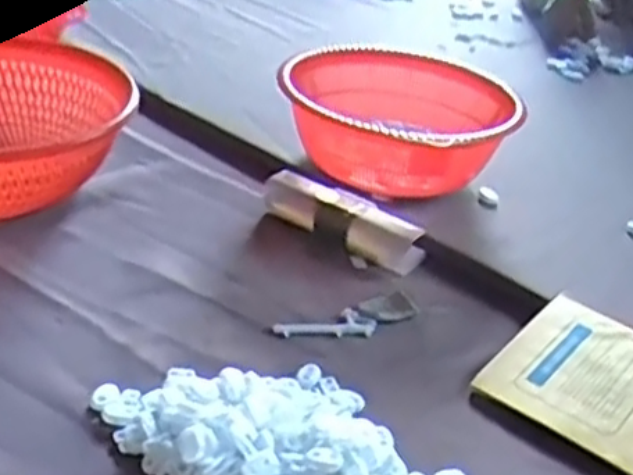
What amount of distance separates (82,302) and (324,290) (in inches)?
7.44

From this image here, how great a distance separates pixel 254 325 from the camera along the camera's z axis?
2.202 ft

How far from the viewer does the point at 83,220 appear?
0.773m

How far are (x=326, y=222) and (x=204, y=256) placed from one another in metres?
0.115

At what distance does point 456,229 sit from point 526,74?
57.6cm

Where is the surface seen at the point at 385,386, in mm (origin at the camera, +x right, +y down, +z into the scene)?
(49, 107, 620)

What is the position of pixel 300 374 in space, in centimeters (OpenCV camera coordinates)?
(-1.1, 9.7, 61.5)

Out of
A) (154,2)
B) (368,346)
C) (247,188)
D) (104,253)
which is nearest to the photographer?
(368,346)

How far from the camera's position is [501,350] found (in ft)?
2.130

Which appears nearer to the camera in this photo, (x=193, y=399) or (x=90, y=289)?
(x=193, y=399)

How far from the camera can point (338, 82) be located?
94.3cm

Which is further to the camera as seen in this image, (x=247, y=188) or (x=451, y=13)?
(x=451, y=13)

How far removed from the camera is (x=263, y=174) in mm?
871

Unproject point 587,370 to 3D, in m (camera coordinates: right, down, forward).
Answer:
(0.201, 0.098, 0.633)

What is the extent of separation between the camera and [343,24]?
137.1cm

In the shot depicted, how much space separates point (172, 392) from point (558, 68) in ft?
3.131

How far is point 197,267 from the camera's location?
0.726 m

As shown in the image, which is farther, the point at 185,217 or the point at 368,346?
the point at 185,217

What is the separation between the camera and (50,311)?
0.655m

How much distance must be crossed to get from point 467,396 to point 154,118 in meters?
0.512

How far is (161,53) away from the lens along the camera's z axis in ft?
3.825

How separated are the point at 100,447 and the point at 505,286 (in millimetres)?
359

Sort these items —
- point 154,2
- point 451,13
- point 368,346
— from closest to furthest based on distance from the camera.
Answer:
point 368,346 < point 154,2 < point 451,13
